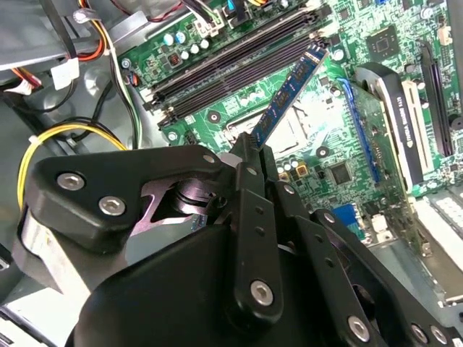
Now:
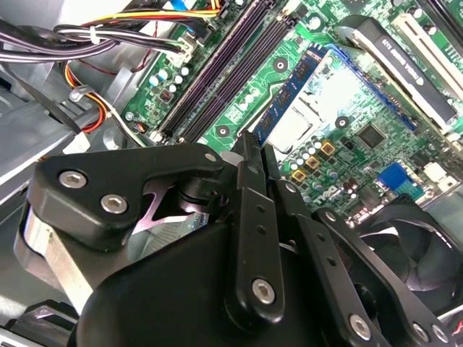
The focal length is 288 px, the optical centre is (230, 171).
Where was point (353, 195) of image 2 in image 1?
hidden
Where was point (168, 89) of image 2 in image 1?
[180, 54]
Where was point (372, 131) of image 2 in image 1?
[344, 170]
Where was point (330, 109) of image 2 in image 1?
[318, 137]
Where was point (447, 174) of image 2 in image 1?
[387, 228]
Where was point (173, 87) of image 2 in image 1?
[185, 54]
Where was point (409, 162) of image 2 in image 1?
[360, 207]
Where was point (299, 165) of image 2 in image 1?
hidden
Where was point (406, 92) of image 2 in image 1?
[396, 148]
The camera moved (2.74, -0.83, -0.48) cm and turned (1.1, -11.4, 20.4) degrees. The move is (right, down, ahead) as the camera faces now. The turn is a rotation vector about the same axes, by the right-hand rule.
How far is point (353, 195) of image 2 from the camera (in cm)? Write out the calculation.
Match in image 1: hidden, so can't triangulate
Estimated depth ≈ 28.8 cm
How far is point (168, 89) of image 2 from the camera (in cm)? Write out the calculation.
Match in image 1: (180, 54)
Lens distortion: small
Corrected for the turn = (180, 54) rotated by (-1.1, 11.4, -20.4) degrees = (202, 77)
Disparity in x = 202 - 168 = 34 px
Pixels from centre = 202 - 230 = -28 px
Depth = (focal length * move right - pixels from centre * move ahead) / disparity = (288 * 2.74 - (-28) * (-0.48)) / 34 = (789.12 - 13.44) / 34 = 775.68 / 34 = 22.8 cm
